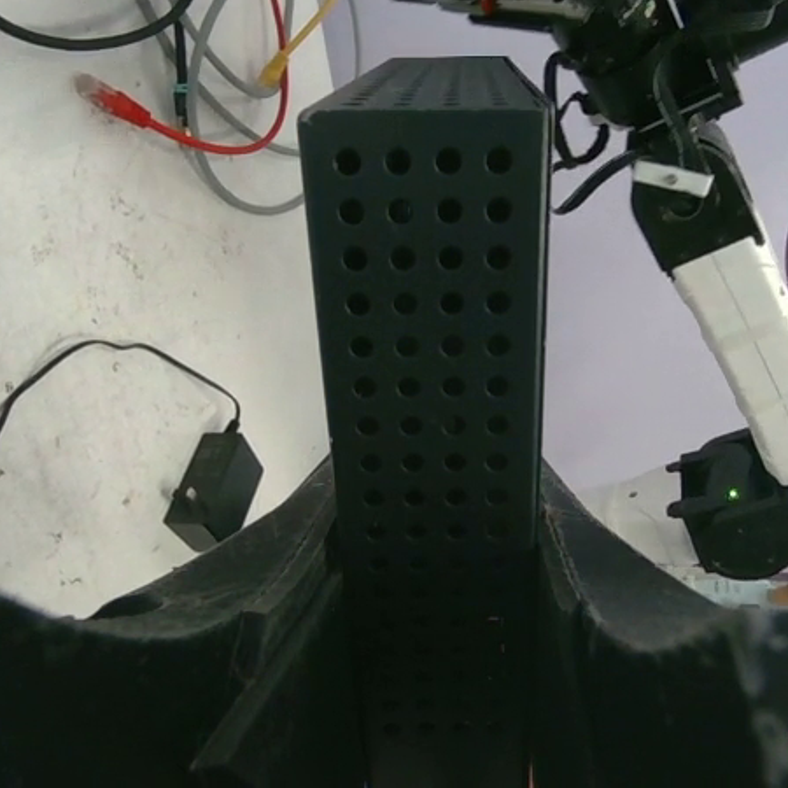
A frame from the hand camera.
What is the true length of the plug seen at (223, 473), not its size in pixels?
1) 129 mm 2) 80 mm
2)
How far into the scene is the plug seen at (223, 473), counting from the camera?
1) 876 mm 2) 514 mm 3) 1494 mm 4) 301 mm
2)
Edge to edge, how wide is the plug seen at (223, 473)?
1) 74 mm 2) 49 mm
2)
